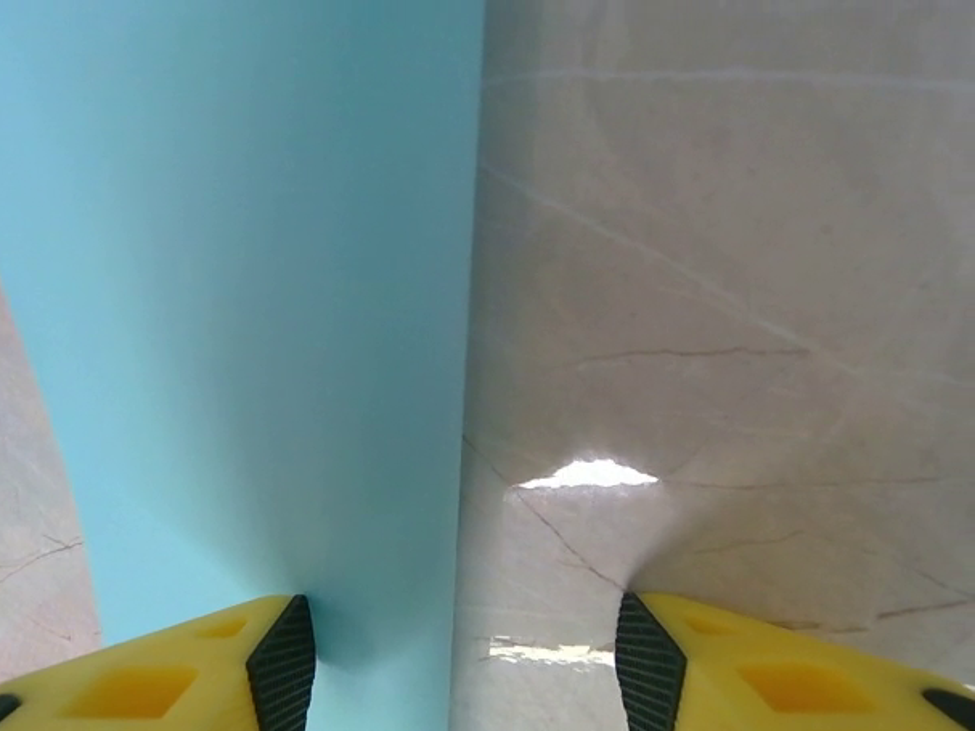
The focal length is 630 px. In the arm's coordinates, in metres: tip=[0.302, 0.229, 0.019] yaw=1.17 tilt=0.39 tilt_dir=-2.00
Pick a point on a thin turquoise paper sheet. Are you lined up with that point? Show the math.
Thin turquoise paper sheet: at (220, 188)
Going straight down, the gripper lands at: (485, 584)
Gap right in the picture ~ -0.038 m
Gap up in the picture ~ 0.060 m
Picture right, in the arm's axes = (cos(yaw), sin(yaw)) = (cos(1.17), sin(1.17)) = (0.390, 0.921)
Picture up, in the arm's axes = (-sin(yaw), cos(yaw)) = (-0.921, 0.390)
Move = gap right * picture right + gap up * picture up = -0.038 * (0.390, 0.921) + 0.060 * (-0.921, 0.390) = (-0.070, -0.012) m
Target = tip + move = (0.302, 0.229) + (-0.070, -0.012) = (0.232, 0.217) m
Length of the move = sqrt((-0.070)**2 + (-0.012)**2) = 0.071 m
Lined up (within 0.02 m)? 0.071 >= 0.02, so no
